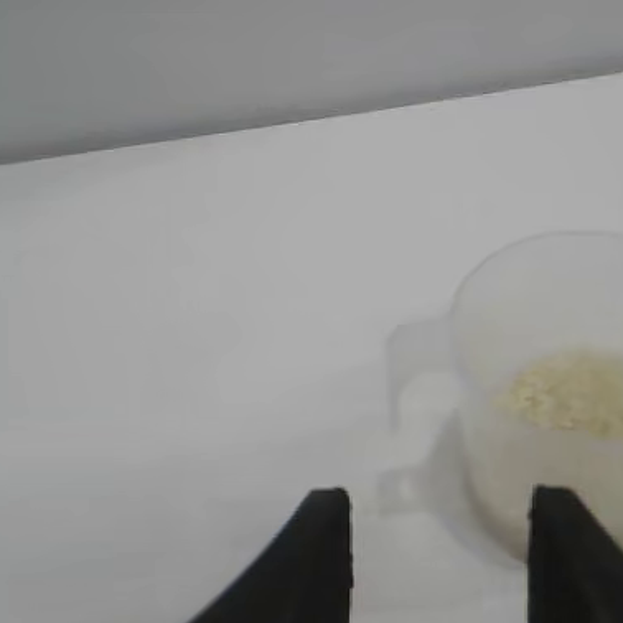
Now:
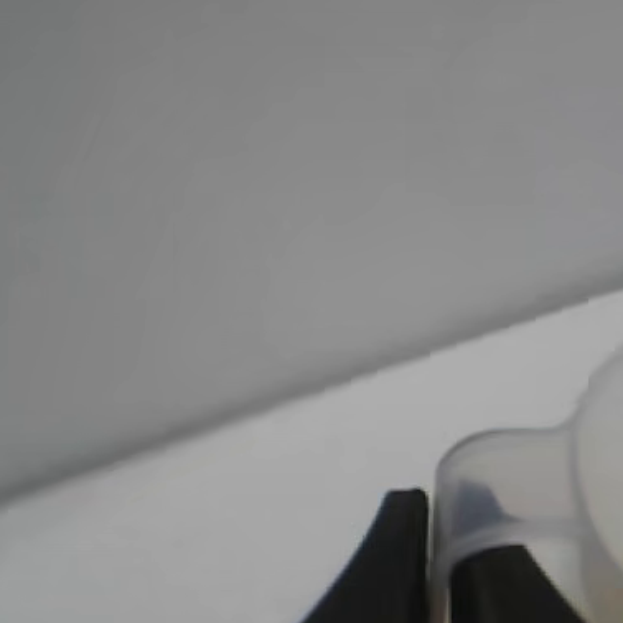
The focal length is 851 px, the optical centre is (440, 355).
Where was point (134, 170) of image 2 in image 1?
out of view
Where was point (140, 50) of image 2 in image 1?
out of view
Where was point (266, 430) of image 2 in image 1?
[291, 127]
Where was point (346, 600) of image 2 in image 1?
on the gripper
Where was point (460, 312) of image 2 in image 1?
[472, 56]
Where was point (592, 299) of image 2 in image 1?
[587, 67]
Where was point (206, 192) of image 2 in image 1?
out of view
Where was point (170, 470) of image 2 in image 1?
[207, 144]
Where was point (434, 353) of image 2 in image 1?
[442, 89]
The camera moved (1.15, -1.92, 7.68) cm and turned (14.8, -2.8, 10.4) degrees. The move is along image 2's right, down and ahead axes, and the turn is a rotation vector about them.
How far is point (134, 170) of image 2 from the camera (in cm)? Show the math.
In image 1: out of view, so can't triangulate
Depth: about 28.3 cm
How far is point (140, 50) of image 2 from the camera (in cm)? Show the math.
In image 1: out of view, so can't triangulate
Depth: about 25.7 cm
